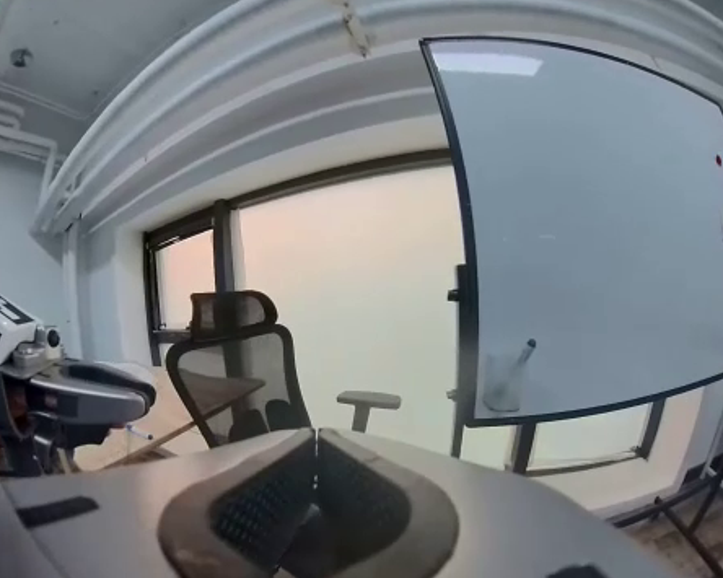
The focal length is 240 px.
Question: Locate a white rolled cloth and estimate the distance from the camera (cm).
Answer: This photo doesn't show any white rolled cloth.

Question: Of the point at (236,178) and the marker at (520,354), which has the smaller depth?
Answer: The marker at (520,354)

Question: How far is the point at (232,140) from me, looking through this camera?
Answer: 113 centimetres

